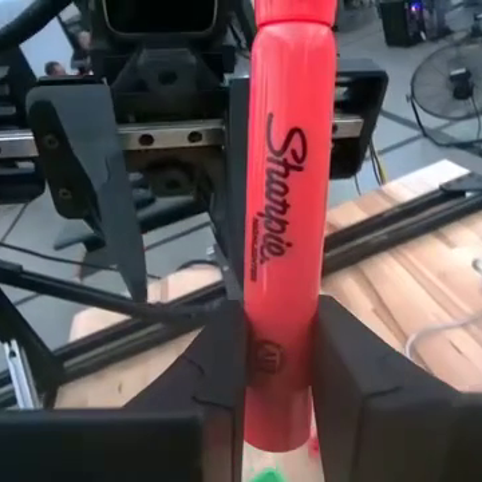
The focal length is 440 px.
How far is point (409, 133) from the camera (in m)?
2.99
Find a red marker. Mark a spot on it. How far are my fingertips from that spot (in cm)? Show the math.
Where the fingertips would meet: at (270, 318), depth: about 10.9 cm
Red marker: at (283, 201), depth: about 8.7 cm
Ahead = object depth - fingertip depth = 8.7 - 10.9 = -2.2 cm
Right of the fingertips: about 0.0 cm
Down from the fingertips: about -2.7 cm
Distance = sqrt(ahead^2 + right^2 + down^2) = sqrt((-2.2)^2 + 0.0^2 + (-2.7)^2) = 3.5 cm
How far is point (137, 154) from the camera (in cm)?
19.1
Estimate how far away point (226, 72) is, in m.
0.19
